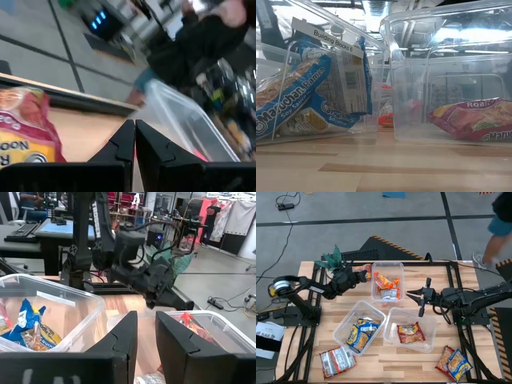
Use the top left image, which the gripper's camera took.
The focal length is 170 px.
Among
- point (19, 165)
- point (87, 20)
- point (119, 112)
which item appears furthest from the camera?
point (87, 20)

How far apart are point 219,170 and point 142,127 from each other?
0.057 m

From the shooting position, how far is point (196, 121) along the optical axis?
0.312 meters

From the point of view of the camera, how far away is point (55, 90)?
10.29 inches

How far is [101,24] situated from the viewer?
3112 mm

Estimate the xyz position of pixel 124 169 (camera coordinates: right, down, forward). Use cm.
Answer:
(-0.1, 1.5, 3.4)

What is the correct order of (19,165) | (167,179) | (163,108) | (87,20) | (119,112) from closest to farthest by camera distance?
(19,165), (167,179), (163,108), (119,112), (87,20)

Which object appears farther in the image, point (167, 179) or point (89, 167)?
point (167, 179)

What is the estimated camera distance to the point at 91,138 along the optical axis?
0.277m

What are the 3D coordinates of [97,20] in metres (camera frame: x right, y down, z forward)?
(-0.548, -1.362, 3.089)

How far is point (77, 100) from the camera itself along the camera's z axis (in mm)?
286

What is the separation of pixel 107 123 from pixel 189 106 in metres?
0.152

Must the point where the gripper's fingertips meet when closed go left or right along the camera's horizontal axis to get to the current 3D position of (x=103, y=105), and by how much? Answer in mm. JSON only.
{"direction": "left", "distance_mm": 52}

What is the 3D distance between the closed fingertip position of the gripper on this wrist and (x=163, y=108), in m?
0.068

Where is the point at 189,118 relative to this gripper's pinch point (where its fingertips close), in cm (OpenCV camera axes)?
(10.2, 1.9, 19.7)

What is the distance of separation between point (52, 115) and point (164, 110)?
16.7 centimetres

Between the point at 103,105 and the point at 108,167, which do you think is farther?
the point at 103,105

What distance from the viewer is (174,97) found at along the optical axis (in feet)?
0.836

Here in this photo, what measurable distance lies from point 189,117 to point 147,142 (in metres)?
0.251

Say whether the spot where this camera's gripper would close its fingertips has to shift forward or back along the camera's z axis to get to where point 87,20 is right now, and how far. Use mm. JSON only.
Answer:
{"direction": "forward", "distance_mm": 3060}

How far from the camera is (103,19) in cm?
307.3

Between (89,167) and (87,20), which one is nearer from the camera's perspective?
(89,167)

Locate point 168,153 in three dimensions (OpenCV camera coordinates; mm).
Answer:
(15, 21, 64)

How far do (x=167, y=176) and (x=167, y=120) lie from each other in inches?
4.30

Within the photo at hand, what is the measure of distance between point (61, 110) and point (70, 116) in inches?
0.67

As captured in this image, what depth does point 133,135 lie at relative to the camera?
0.268ft

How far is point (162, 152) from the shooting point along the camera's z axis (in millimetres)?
65
